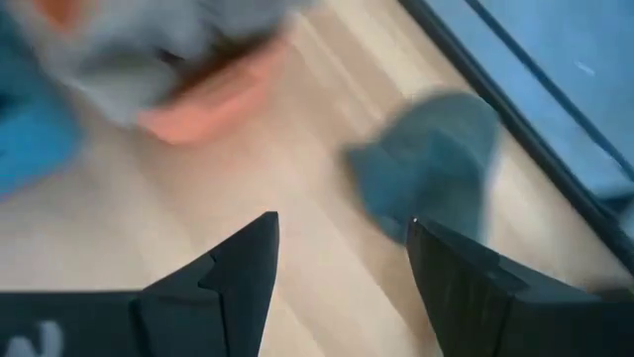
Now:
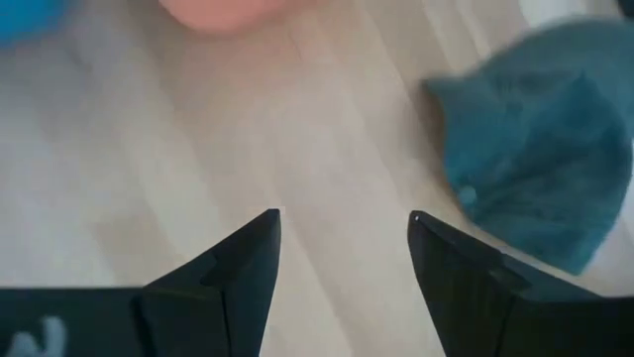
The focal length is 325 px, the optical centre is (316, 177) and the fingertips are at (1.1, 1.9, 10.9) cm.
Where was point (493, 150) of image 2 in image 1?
[395, 190]
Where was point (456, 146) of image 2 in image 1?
[368, 191]
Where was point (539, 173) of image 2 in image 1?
[432, 200]
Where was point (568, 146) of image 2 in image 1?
[445, 179]
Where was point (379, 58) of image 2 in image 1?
[309, 140]
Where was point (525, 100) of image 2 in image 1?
[407, 155]
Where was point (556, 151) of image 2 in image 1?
[438, 184]
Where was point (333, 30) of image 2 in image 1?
[274, 128]
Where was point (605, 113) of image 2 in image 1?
[462, 153]
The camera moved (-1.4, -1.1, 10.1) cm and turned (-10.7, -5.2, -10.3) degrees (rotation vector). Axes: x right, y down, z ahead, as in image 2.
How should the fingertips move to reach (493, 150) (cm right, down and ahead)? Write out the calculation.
In image 1: (395, 190)
Lens distortion: small
Without the rotation = (395, 190) rotated by (10.7, 5.2, 10.3) degrees = (429, 146)
Shift in x = 429 - 493 = -64 px
Pixels from centre = 429 - 316 = 113 px
Depth = (focal length · move right - pixels from centre · move ahead) / shift = (325 · (-1.4) - 113 · 10.1) / (-64) = (-455 - 1141.3) / (-64) = -1596.3 / (-64) = 24.9 cm
Right of the camera ≈ 13.7 cm
Down from the camera ≈ -2.0 cm
From the fingertips = (right, down, depth) - fingertips = (13.7, -2.0, 24.9) - (1.1, 1.9, 10.9) = (12.6, -3.9, 14.0) cm
If I closed now, would that point be between the fingertips? no
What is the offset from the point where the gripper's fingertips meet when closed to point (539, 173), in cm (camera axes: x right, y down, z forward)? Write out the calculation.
In image 1: (432, 200)
Lens distortion: small
Without the rotation = (432, 200) rotated by (10.7, 5.2, 10.3) degrees = (465, 163)
Shift in x = 465 - 539 = -74 px
Pixels from centre = 465 - 316 = 149 px
Depth = (focal length · move right - pixels from centre · move ahead) / shift = (325 · (-1.4) - 149 · 10.1) / (-74) = (-455 - 1504.9) / (-74) = -1959.9 / (-74) = 26.5 cm
Right of the camera ≈ 18.4 cm
Down from the camera ≈ -0.3 cm
From the fingertips = (right, down, depth) - fingertips = (18.4, -0.3, 26.5) - (1.1, 1.9, 10.9) = (17.3, -2.2, 15.6) cm
If I closed now, would that point be between the fingertips? no
